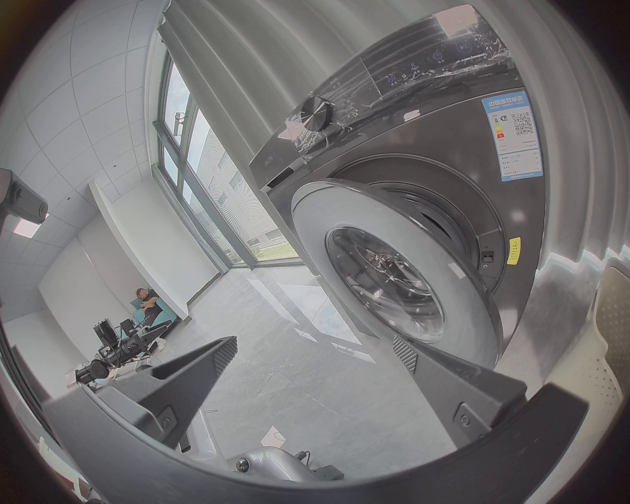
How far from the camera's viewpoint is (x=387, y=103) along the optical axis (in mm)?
171

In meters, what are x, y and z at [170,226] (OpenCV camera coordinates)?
(-2.968, -0.520, 2.818)

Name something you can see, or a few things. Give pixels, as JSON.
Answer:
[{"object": "basket", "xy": [611, 328]}, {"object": "door", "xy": [420, 262]}]

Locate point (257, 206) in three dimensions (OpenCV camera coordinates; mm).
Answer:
(-617, -483, 1729)

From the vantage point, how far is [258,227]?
2.01 metres

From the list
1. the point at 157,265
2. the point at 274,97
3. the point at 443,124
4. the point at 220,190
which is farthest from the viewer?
the point at 157,265

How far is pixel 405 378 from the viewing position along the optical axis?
19.23 inches

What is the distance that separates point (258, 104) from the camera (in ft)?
2.14

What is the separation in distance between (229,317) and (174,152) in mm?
2439

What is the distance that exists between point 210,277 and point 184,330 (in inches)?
59.52

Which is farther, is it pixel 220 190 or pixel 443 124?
pixel 220 190

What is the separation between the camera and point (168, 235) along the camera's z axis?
280.9cm

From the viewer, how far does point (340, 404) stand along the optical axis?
0.52 metres

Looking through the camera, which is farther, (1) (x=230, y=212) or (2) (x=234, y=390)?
(1) (x=230, y=212)

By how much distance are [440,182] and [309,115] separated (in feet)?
0.78

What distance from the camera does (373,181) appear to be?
28.0 cm

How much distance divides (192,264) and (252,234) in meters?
2.10

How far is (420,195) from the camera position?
24.5 centimetres
